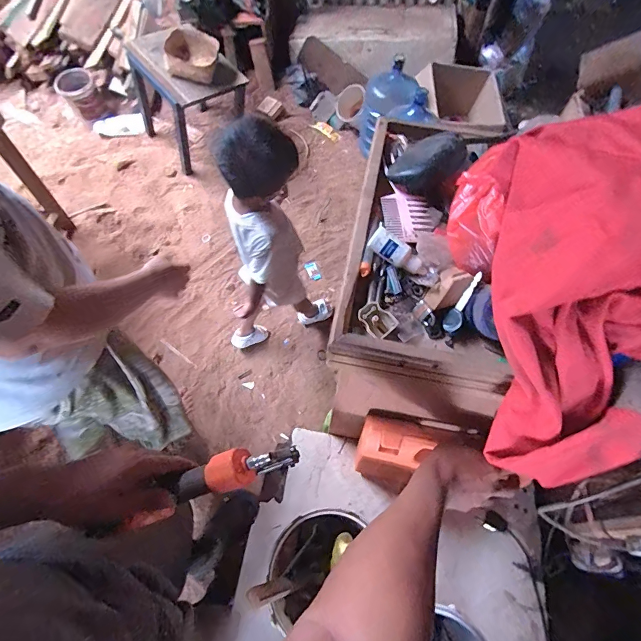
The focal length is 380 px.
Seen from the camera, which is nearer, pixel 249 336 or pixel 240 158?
pixel 240 158

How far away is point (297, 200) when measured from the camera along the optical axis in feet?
6.348

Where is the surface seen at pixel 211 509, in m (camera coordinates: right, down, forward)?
(-0.355, 0.615, 1.246)

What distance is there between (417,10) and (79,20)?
1695 millimetres

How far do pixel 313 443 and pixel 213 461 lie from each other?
0.411m

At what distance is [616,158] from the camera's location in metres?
0.327

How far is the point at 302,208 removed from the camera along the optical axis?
192.8cm

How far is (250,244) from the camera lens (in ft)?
3.177

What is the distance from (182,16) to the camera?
1.760 m

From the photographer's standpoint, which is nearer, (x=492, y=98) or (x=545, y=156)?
(x=545, y=156)

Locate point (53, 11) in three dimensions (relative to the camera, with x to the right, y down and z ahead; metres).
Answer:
(-1.326, -1.535, 1.905)

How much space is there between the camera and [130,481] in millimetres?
415

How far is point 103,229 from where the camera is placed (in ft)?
5.736

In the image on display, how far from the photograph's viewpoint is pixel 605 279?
32.2cm

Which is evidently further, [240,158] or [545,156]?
[240,158]

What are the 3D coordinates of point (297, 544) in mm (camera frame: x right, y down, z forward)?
(-38, 376, 642)

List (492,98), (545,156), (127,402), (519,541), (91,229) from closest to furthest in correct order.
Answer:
(545,156) → (519,541) → (127,402) → (91,229) → (492,98)

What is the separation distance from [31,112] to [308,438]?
2.487 metres

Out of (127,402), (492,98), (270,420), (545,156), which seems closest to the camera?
(545,156)

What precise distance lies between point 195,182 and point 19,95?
3.949 ft

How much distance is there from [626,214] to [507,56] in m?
2.089

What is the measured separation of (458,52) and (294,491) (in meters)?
2.163

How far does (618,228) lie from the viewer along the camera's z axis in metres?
0.313
